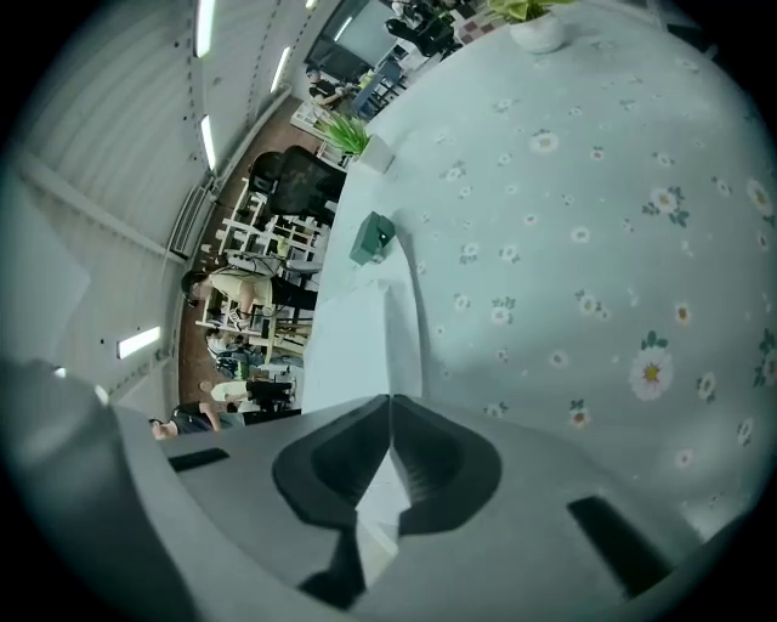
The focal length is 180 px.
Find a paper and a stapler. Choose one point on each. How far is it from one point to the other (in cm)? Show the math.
Paper: pixel (352, 348), depth: about 19.9 cm
Stapler: pixel (373, 236), depth: about 17.2 cm
Offset in the image plane: about 11.9 cm
Depth offset = 19.9 - 17.2 = 2.7 cm
Distance = sqrt(offset in the image plane^2 + depth offset^2) = sqrt(11.9^2 + 2.7^2) = 12.2 cm
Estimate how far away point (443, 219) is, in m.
0.142
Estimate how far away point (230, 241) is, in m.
2.893
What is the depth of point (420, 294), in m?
0.147
